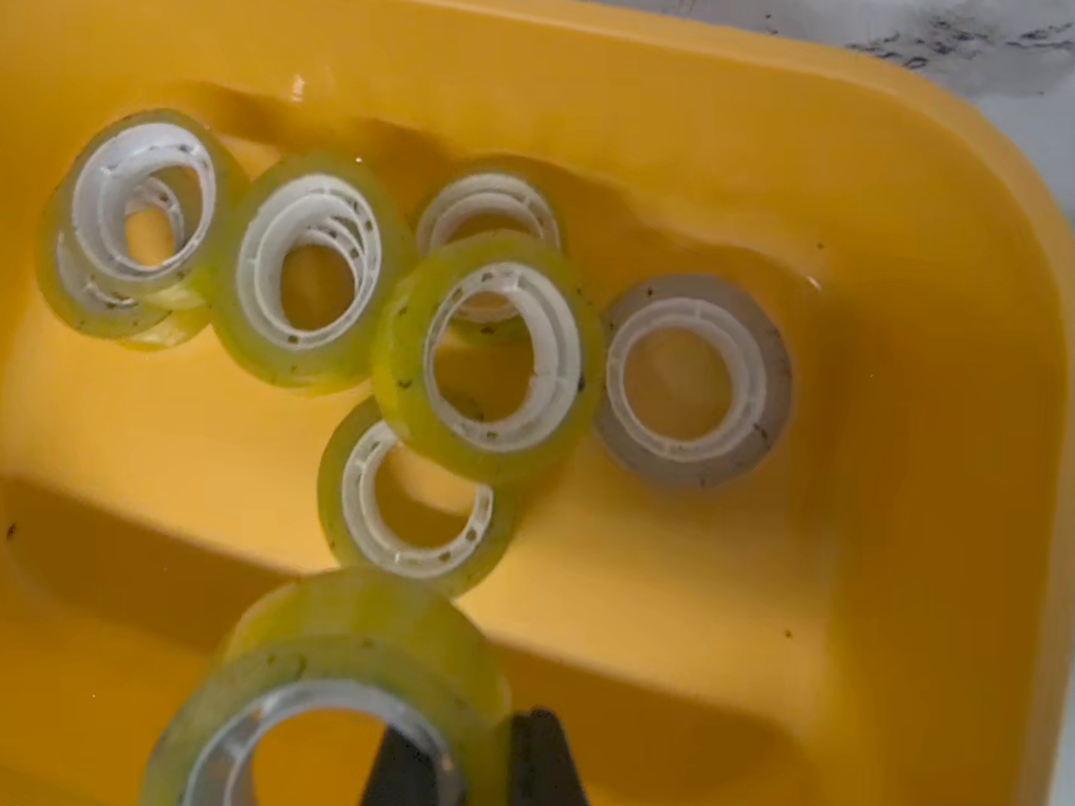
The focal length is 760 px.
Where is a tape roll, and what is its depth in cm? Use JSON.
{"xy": [702, 306], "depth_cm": 17.7}
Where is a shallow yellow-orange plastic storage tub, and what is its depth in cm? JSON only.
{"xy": [8, 508], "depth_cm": 20.9}
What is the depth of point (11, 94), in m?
0.190
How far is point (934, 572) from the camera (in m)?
0.149
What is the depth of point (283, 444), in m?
0.204
